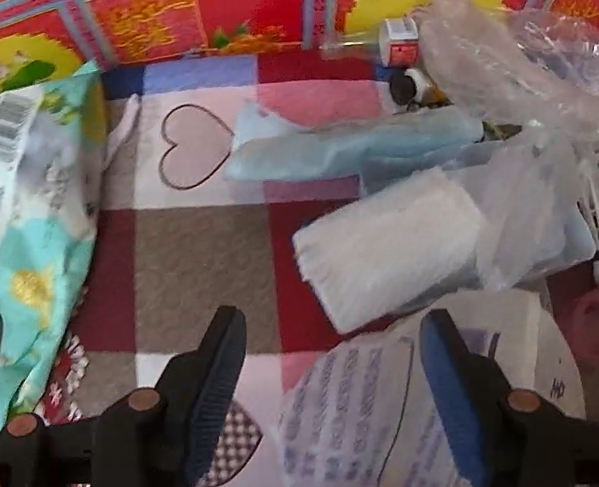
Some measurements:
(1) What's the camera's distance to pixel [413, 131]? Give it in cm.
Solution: 18.0 centimetres
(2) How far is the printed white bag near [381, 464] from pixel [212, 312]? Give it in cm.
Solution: 10.7 centimetres
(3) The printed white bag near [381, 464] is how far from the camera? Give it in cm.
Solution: 15.2 centimetres
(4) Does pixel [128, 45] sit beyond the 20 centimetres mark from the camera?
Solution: yes
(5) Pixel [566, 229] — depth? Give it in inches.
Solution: 7.6 inches
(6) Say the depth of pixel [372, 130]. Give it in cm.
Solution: 17.6 centimetres
